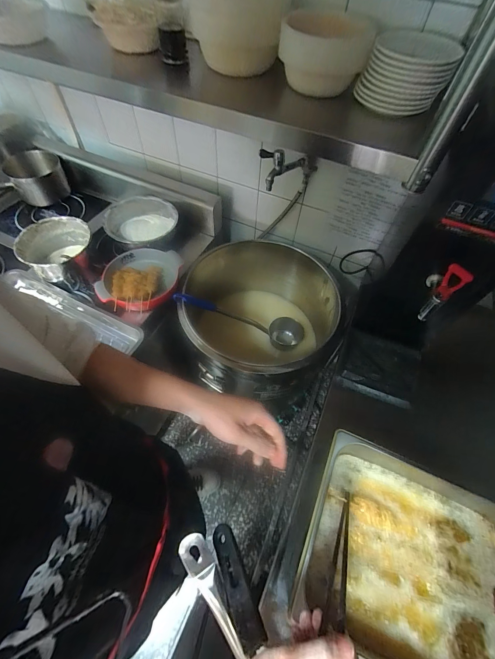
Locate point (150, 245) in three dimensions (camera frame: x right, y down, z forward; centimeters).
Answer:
(-29.7, -25.7, 88.0)

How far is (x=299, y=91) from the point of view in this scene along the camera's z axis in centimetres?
56.5

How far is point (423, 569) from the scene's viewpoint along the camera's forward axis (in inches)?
17.76

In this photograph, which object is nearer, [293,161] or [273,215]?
[293,161]

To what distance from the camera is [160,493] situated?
439 millimetres

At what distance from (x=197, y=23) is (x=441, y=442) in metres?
1.165

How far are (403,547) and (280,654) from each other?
11.56 inches

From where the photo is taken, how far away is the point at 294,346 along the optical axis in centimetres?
103.5

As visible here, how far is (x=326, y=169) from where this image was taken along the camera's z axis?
79.7cm

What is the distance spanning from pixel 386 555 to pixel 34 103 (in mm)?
1640

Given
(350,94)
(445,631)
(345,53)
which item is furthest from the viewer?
(350,94)

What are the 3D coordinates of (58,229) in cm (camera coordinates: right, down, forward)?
(-56.5, -30.1, 86.2)

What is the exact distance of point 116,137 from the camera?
3.264ft

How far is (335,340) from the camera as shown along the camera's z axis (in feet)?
2.562

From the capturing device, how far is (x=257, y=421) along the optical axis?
1.311ft

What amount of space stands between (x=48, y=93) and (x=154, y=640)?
1.839 meters

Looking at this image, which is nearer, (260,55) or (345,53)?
(345,53)

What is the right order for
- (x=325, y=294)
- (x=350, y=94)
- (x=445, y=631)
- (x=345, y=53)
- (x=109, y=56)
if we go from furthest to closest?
(x=325, y=294) > (x=109, y=56) > (x=350, y=94) > (x=345, y=53) > (x=445, y=631)

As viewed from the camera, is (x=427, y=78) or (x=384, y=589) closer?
(x=384, y=589)

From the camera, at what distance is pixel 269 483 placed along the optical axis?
4.141 ft

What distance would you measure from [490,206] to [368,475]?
487 millimetres

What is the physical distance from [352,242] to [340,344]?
1.284 ft

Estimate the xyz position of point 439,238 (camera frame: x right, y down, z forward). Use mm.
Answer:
(354, -168, 531)
